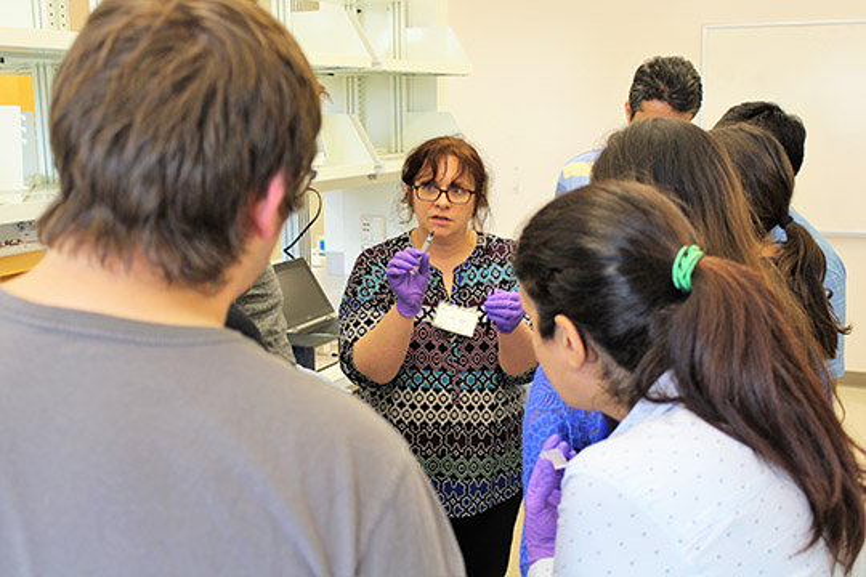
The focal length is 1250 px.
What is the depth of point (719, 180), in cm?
185.7
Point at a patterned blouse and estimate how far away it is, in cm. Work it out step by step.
Pixel: (446, 377)
Edge pixels: (401, 236), (485, 508)
Size in the image = √((485 − 401)² + (508 − 236)²) = 285 px
Real size ≈ 55.2 cm
Distance = focal length × real size / size in the image = 1250 × 55.2 / 285 = 242.1 cm
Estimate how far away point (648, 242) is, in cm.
164.4
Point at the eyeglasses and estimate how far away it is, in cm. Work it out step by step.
Pixel: (437, 193)
Edge pixels: (412, 189), (472, 194)
Size in the image = √((472 − 412)² + (194 − 189)²) = 60 px
Real size ≈ 11.9 cm
Distance = focal length × real size / size in the image = 1250 × 11.9 / 60 = 247.9 cm
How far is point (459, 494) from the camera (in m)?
2.423
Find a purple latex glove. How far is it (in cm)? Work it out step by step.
Pixel: (544, 504)
Edge pixels: (534, 561), (554, 435)
Size in the image = √((554 − 534)² + (561 − 435)²) = 128 px
Real size ≈ 18.9 cm
Distance = focal length × real size / size in the image = 1250 × 18.9 / 128 = 184.6 cm
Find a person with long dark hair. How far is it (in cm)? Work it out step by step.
Pixel: (776, 212)
Edge pixels: (738, 124), (836, 353)
Size in the image = √((836 − 738)² + (353 − 124)²) = 249 px
Real size ≈ 42.5 cm
Distance = focal length × real size / size in the image = 1250 × 42.5 / 249 = 213.4 cm
